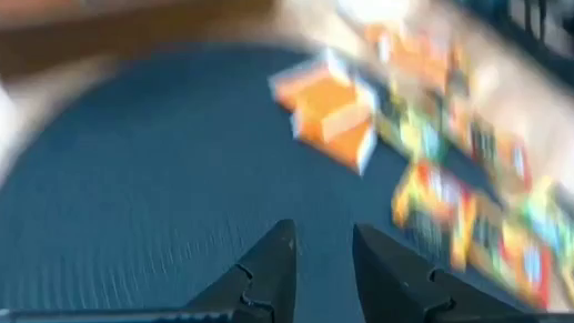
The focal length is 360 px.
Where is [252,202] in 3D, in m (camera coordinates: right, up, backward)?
(-0.023, -0.028, -0.241)

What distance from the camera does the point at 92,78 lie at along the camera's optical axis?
0.841ft

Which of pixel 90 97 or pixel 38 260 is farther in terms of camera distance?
pixel 90 97

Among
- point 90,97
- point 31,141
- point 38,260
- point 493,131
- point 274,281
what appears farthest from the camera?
point 493,131

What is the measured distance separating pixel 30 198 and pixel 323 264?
17.5 centimetres

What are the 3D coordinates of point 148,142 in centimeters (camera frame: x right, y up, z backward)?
(-9.2, 1.2, -24.1)

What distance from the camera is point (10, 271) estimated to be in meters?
0.177

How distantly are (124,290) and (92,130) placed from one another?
106 millimetres

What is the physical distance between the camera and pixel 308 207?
0.828 feet

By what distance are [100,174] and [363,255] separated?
18.4cm

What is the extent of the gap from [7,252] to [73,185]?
0.152ft

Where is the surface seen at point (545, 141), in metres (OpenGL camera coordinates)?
(0.302, 0.023, -0.409)

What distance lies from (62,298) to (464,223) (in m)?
0.282

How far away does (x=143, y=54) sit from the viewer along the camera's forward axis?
283mm

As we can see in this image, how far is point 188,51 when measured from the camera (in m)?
0.299

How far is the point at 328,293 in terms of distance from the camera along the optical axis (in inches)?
8.72

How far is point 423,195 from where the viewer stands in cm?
29.3

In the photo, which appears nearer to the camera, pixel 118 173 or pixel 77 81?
pixel 118 173

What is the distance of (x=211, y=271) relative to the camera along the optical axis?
0.207m

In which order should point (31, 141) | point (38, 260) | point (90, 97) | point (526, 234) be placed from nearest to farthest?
point (38, 260), point (31, 141), point (90, 97), point (526, 234)

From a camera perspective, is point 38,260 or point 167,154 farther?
point 167,154

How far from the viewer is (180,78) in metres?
0.281

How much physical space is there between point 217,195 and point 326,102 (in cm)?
13.8
